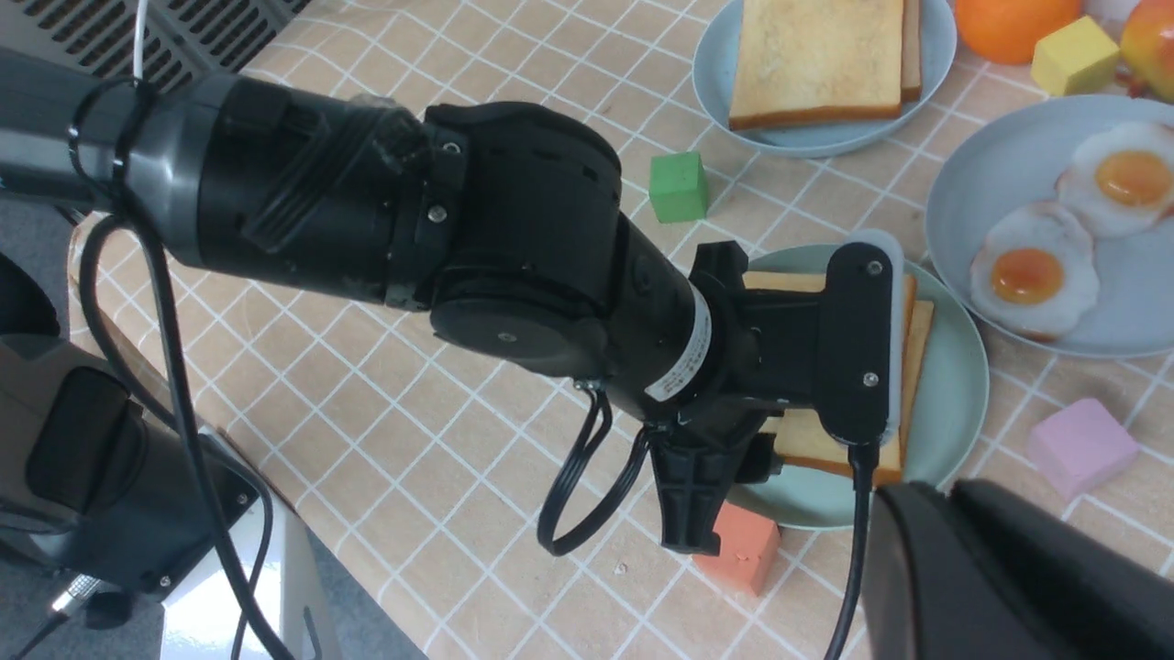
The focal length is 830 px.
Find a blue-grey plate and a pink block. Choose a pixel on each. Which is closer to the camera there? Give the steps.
Blue-grey plate: pixel (821, 140), depth ≈ 59.4 cm
Pink block: pixel (1082, 447), depth ≈ 42.1 cm
Comparison: 42.1 < 59.4
Answer: pink block
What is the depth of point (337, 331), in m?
0.65
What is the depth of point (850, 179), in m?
0.58
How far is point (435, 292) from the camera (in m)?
0.25
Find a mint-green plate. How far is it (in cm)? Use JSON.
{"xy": [804, 496], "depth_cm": 48.2}
